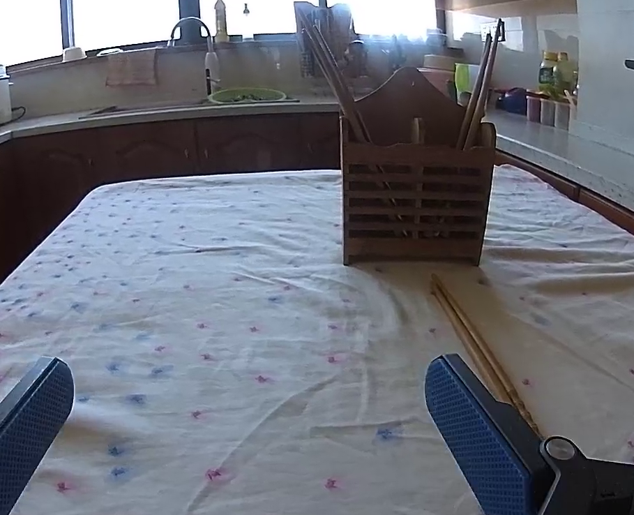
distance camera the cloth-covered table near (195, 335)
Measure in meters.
0.31 m
